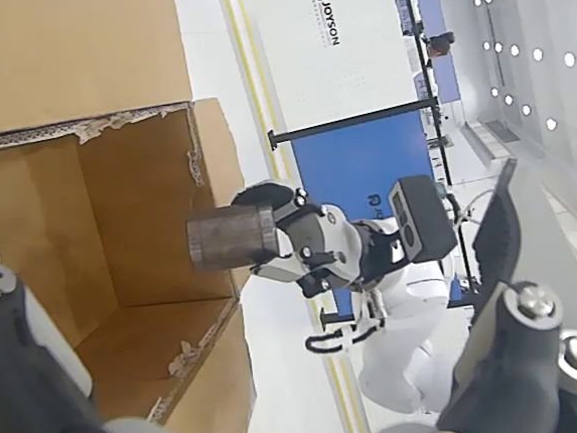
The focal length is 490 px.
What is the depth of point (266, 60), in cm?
325.3
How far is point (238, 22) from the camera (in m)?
3.201
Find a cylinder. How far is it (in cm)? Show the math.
Position in the image: (233, 237)
Opposite edges: (188, 243), (276, 229)
Size in pixels = √((276 − 188)² + (243 − 229)²) = 89 px
Physical size ≈ 7.0 cm
Depth = focal length × physical size ÷ size in pixels = 490 × 7.0 ÷ 89 = 38.5 cm
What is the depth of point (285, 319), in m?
2.997
